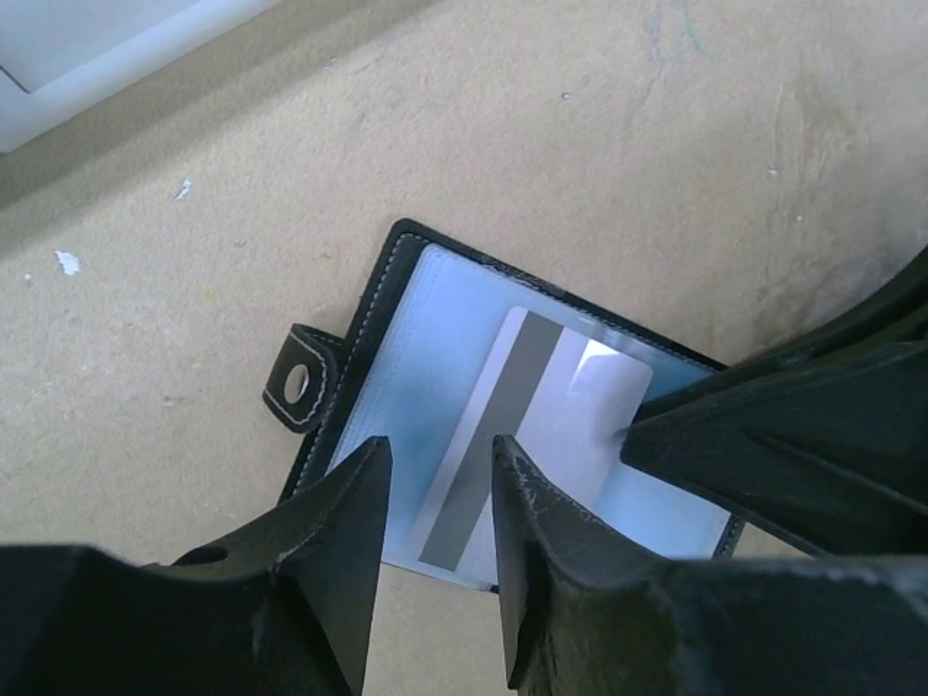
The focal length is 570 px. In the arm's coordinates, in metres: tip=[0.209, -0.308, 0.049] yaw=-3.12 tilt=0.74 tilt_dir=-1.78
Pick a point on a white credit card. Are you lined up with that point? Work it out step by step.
White credit card: pixel (556, 390)
Spot straight below the gripper: (426, 425)
Error right in the picture: about 0.041 m
Error up in the picture: about 0.009 m
Picture right, in the arm's axes = (cos(yaw), sin(yaw)) = (cos(-3.12), sin(-3.12)) = (-1.000, -0.022)
Picture up, in the arm's axes = (-sin(yaw), cos(yaw)) = (0.022, -1.000)
Move = error right * picture right + error up * picture up = 0.041 * (-1.000, -0.022) + 0.009 * (0.022, -1.000) = (-0.041, -0.010) m
New position = tip + move = (0.209, -0.308) + (-0.041, -0.010) = (0.168, -0.318) m
Distance to move = sqrt((-0.041)^2 + (-0.010)^2) = 0.042 m
Lined up (within 0.02 m)? 0.042 >= 0.02, so no
